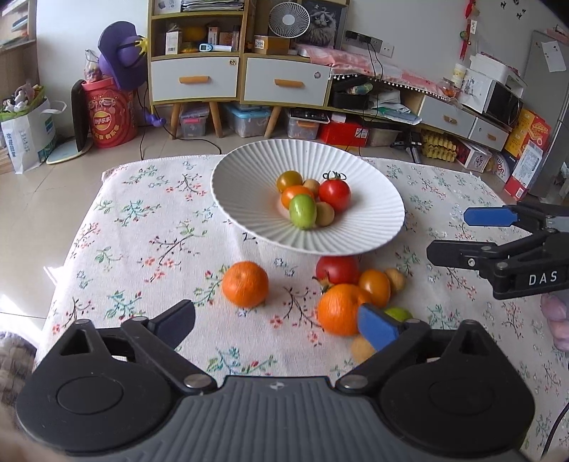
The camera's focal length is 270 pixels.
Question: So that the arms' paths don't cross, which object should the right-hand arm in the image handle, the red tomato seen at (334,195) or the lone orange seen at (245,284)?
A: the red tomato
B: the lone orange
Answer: A

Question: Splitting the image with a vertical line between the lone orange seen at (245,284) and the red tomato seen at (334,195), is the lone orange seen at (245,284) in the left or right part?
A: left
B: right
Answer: A

